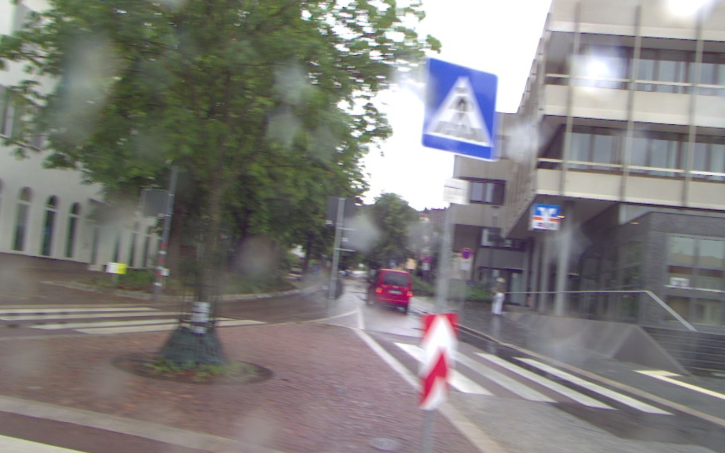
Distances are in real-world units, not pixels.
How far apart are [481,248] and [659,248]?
84.2 ft

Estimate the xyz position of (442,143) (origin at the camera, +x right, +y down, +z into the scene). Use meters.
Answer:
(0.67, -0.66, 4.96)

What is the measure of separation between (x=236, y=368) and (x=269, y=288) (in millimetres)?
21071

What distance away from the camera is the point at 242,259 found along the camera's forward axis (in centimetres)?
3081

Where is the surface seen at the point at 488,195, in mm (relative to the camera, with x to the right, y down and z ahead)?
(10926, -2552, 51213)

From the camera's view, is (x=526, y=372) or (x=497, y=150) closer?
(x=497, y=150)

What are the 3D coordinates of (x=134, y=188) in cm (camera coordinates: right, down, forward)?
(-726, -113, 1959)

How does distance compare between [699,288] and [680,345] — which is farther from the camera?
[699,288]

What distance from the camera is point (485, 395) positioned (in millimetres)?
8515

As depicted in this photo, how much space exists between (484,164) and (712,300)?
18592mm

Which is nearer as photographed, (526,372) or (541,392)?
(541,392)

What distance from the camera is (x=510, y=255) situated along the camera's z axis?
45368 millimetres

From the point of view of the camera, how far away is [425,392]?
7.98 metres

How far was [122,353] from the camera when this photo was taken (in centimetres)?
804

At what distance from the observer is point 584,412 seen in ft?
27.1

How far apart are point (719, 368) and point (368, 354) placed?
339 inches

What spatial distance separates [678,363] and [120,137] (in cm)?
1273

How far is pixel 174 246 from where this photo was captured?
22403 mm

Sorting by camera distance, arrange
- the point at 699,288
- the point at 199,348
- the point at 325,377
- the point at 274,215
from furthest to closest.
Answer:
the point at 274,215 → the point at 699,288 → the point at 325,377 → the point at 199,348

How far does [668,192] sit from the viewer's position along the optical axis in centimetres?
2413

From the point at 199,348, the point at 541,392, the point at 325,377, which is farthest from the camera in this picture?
the point at 541,392

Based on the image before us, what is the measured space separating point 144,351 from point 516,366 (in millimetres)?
7863

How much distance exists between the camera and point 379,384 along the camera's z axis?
8.33m
